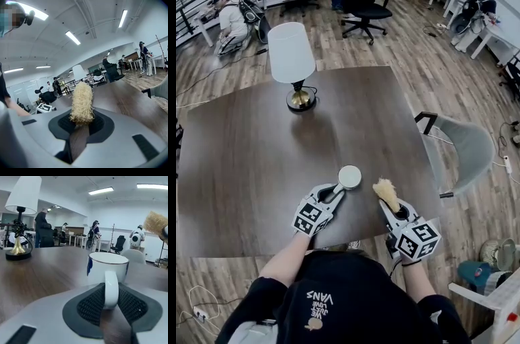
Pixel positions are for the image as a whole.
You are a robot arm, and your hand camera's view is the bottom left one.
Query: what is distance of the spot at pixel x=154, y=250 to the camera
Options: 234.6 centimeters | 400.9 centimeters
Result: 234.6 centimeters
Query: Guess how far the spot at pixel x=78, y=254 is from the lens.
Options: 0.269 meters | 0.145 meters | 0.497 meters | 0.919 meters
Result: 0.497 meters
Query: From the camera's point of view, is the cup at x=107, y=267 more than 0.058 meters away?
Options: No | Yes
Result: Yes
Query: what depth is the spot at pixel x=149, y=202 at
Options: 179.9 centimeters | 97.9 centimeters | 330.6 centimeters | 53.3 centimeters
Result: 179.9 centimeters
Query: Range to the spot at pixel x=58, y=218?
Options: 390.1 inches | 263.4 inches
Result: 263.4 inches
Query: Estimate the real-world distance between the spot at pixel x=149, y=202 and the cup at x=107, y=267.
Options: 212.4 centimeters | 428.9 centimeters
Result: 428.9 centimeters
